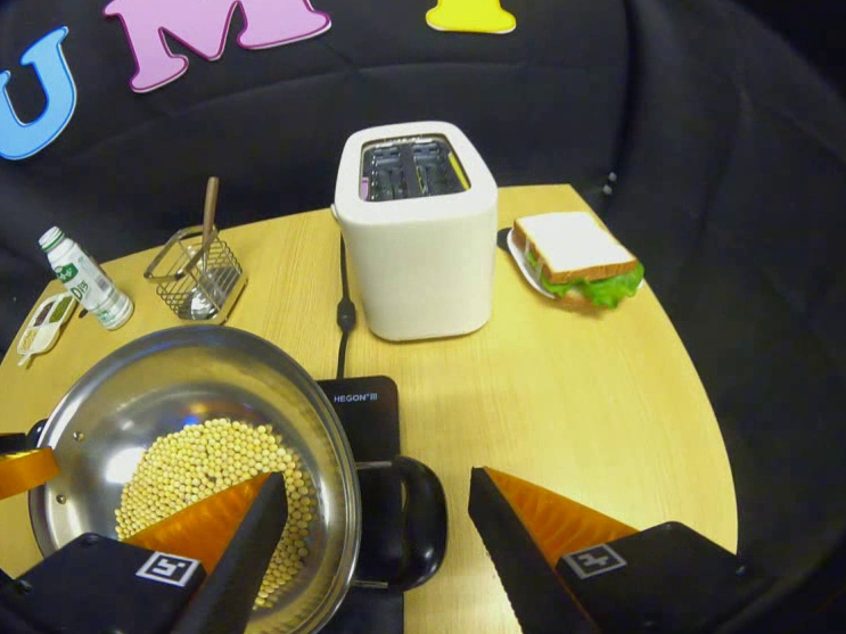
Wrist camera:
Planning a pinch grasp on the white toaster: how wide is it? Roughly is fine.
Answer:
About 111 mm.
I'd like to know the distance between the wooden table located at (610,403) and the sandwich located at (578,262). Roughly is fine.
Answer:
Around 150 mm, point to point.
